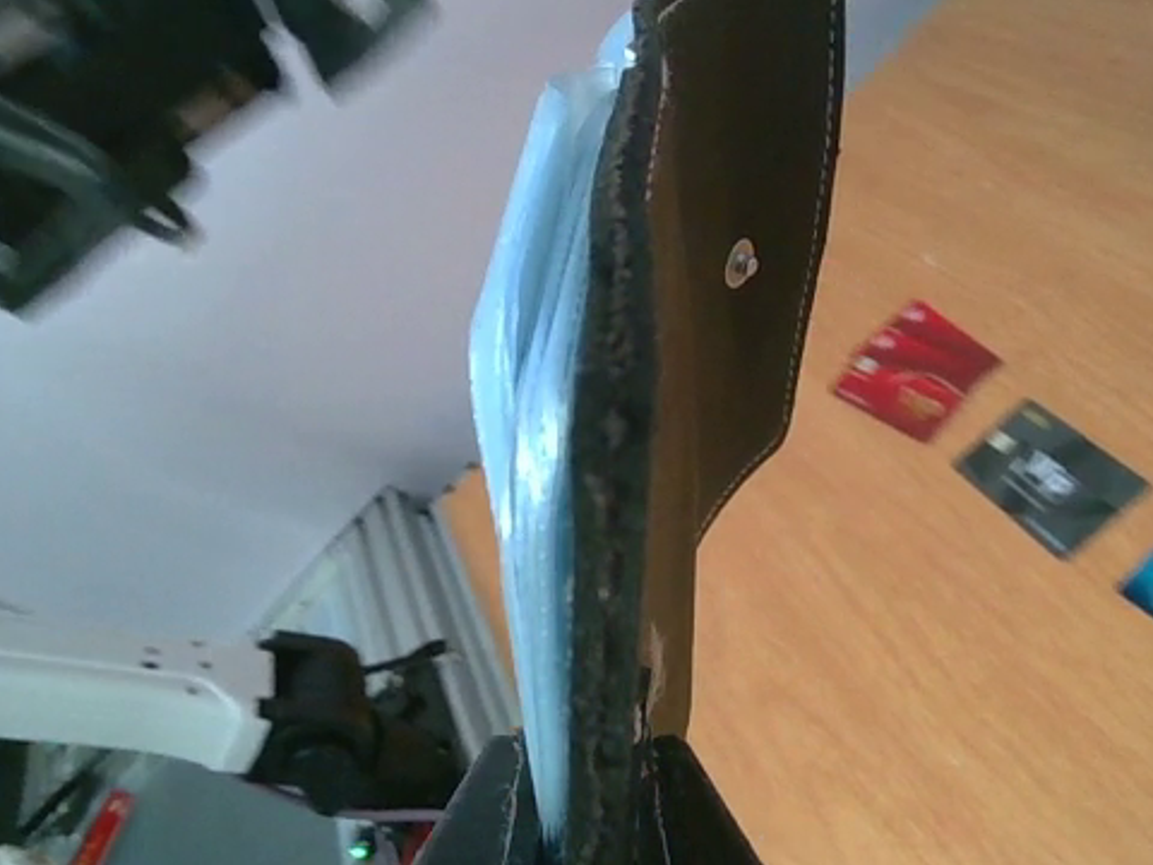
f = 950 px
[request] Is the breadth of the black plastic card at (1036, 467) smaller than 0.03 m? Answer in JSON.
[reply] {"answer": false}
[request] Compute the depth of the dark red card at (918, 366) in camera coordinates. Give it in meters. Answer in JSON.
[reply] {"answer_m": 0.558}
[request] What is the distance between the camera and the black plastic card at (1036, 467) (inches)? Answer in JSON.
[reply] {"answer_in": 18.8}
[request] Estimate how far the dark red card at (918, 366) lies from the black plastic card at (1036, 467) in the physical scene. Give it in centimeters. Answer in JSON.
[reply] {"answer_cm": 10.5}
